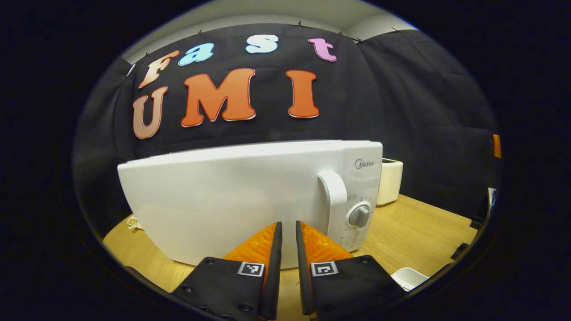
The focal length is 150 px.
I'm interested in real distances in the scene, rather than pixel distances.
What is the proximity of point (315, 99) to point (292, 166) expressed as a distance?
63.0 centimetres

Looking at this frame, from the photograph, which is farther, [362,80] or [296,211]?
[362,80]

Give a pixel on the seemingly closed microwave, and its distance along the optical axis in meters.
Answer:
(232, 201), 0.139 meters

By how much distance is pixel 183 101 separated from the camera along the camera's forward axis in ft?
1.696

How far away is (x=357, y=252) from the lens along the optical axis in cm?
22.0

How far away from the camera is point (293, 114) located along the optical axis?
635 millimetres

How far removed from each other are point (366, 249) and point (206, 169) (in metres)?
0.348

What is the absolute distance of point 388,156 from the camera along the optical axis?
574mm

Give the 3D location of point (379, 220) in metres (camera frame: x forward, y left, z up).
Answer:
(0.318, -0.277, -0.195)

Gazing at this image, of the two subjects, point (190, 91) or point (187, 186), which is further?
point (190, 91)

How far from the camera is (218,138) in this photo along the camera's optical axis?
23.44 inches

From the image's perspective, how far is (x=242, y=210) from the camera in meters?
0.143

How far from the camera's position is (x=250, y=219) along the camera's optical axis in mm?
147

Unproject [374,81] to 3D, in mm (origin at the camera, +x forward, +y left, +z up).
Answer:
(578, -520, 531)

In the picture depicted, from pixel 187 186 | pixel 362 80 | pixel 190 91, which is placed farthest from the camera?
pixel 362 80

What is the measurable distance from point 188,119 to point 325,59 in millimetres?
851

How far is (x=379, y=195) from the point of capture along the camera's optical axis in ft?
1.253

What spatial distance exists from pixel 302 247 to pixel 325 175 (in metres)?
0.087
